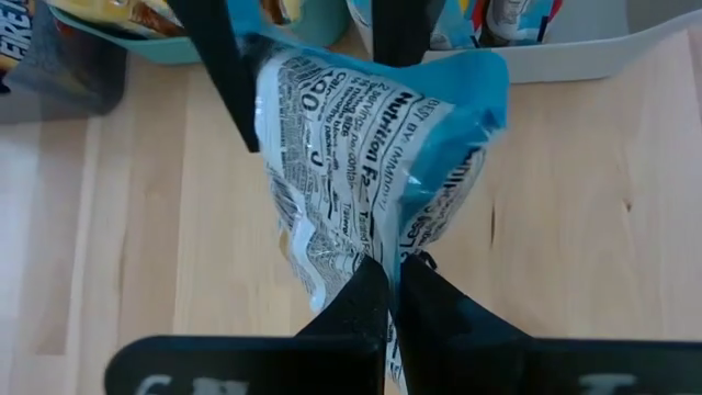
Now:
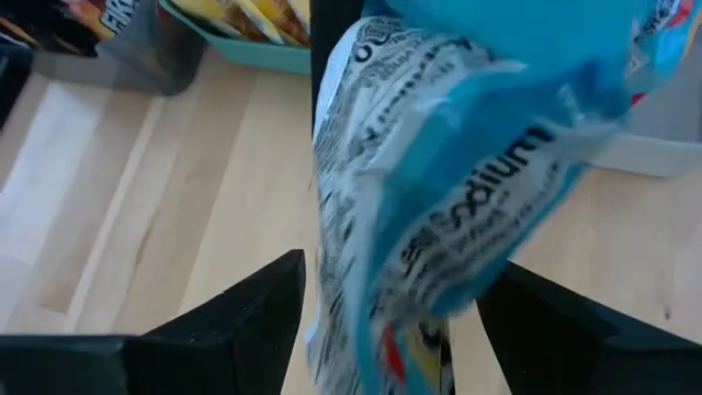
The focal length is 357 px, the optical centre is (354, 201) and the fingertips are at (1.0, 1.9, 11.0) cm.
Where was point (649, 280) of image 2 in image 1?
[608, 177]
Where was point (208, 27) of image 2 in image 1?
[120, 33]
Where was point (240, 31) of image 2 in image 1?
[155, 29]
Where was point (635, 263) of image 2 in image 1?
[592, 165]
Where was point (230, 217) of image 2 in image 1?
[199, 221]
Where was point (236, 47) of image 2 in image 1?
[157, 48]
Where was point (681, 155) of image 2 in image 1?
[615, 52]
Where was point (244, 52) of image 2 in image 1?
[166, 50]
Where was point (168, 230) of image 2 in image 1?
[142, 249]
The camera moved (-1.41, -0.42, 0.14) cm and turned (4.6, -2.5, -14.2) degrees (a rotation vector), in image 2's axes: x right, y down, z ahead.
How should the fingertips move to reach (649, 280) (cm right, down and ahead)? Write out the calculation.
Same point in image 1: (608, 177)
Lens distortion: small, but the parallax is too slight for a reliable depth
Depth by eye ≈ 23.4 cm
Right of the camera ≈ 19.7 cm
Down from the camera ≈ 5.2 cm
Offset = (right, down, depth) - fingertips = (19.7, 5.2, 23.4) - (1.0, 1.9, 11.0) = (18.7, 3.3, 12.4) cm
Between the fingers? no
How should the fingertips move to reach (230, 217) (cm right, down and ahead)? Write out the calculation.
Same point in image 1: (199, 221)
Lens distortion: small
With the camera's turn undone = (199, 221) rotated by (-4.6, 2.5, 14.2) degrees = (213, 213)
Parallax in x = 213 - 230 = -17 px
Pixels from centre = 213 - 354 = -141 px
Depth = (focal length · move right - pixels from centre · move ahead) / parallax = (357 · (-1.41) - (-141) · 0.14) / (-17) = (-503.37 - (-19.74)) / (-17) = -483.63 / (-17) = 28.4 cm
Right of the camera = (x - centre x) · depth / focal length = (230 - 354) · 28.4 / 357 = -9.9 cm
Down from the camera = (y - centre y) · depth / focal length = (217 - 201) · 28.4 / 357 = 1.3 cm
Offset = (right, down, depth) - fingertips = (-9.9, 1.3, 28.4) - (1.0, 1.9, 11.0) = (-10.9, -0.6, 17.4) cm
Between the fingers? no
